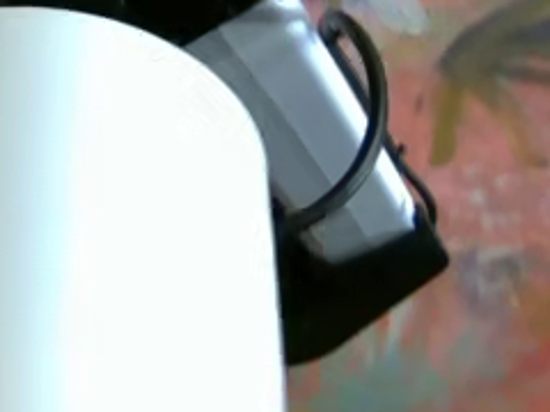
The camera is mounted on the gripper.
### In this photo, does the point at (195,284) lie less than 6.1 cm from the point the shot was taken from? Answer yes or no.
No

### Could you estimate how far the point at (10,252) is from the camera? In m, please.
Around 0.074 m

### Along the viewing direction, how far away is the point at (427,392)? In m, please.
Around 1.317 m

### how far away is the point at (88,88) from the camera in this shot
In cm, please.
Around 8.6 cm

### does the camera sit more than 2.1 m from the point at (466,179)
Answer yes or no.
No

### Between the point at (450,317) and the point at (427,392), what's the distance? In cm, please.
Around 16.4 cm

